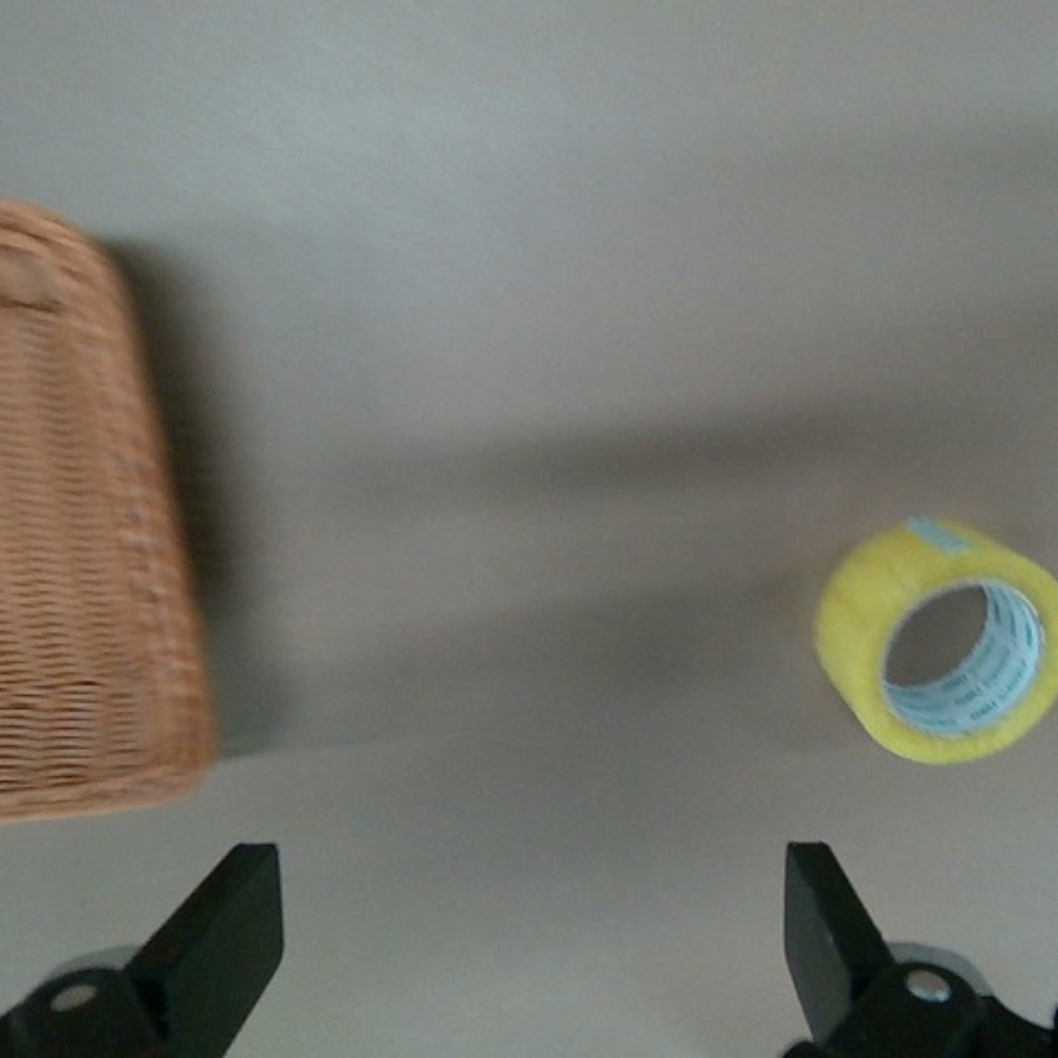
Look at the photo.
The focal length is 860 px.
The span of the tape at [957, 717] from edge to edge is 12.3 centimetres.
